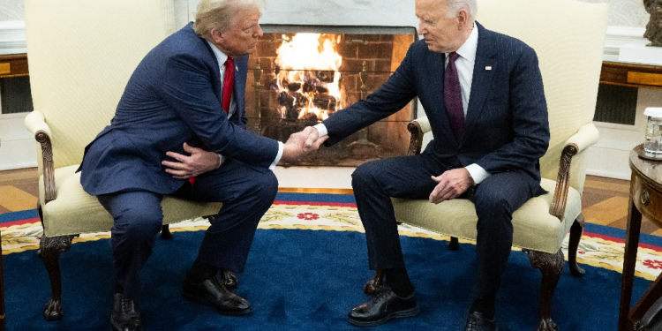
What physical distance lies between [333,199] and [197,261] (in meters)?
1.35

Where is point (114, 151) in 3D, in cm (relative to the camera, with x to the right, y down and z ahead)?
(-71, -5, 232)

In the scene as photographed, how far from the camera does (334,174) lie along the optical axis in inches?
167

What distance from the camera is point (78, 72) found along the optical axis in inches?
107

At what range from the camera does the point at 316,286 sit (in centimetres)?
268

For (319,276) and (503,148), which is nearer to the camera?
(503,148)

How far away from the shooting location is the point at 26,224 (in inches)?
130

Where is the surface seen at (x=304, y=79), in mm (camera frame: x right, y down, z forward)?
(-165, -524, 4324)

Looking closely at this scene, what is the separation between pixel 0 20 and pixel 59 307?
8.16 ft

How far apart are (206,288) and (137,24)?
3.64 ft

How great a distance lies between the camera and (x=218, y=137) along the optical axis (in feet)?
7.63

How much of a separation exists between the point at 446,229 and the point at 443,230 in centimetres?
1

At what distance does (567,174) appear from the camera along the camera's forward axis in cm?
230

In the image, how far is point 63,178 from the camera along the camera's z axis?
101 inches

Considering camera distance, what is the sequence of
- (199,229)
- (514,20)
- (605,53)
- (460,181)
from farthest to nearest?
1. (605,53)
2. (199,229)
3. (514,20)
4. (460,181)

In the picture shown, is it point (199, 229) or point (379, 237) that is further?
point (199, 229)

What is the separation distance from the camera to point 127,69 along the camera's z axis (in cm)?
283

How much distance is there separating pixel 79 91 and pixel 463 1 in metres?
1.49

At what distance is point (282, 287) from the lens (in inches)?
105

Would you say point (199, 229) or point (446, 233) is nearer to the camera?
point (446, 233)

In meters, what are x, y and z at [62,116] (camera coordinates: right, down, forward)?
(-1.03, -0.19, 2.70)

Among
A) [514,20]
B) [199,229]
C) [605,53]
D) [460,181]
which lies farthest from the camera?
[605,53]

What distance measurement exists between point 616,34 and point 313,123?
6.07 ft
